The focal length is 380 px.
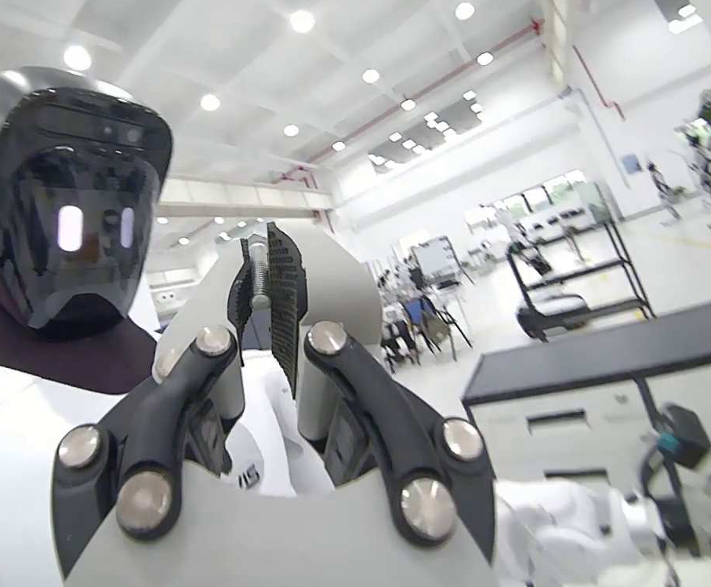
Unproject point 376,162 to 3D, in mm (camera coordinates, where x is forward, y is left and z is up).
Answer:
(7565, -358, 2628)

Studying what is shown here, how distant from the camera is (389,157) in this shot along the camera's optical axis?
294.17 inches

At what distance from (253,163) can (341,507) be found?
6998mm

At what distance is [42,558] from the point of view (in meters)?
0.198

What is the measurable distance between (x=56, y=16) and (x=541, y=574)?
4.414m

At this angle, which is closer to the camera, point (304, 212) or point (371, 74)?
point (371, 74)

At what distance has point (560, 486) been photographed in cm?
52.2

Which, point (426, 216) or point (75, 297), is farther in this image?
point (426, 216)

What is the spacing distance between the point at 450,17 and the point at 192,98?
372.5 cm

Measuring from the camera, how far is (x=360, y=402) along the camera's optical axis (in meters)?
0.079

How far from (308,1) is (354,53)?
125.6cm

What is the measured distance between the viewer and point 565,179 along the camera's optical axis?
6.366 metres

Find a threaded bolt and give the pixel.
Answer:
(255, 275)

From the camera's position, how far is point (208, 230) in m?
6.374

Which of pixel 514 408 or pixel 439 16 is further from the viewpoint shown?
pixel 439 16

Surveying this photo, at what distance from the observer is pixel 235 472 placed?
29.0 centimetres

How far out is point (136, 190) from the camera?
0.304 metres

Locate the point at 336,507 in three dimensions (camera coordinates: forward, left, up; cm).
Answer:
(6.3, 0.4, -3.3)
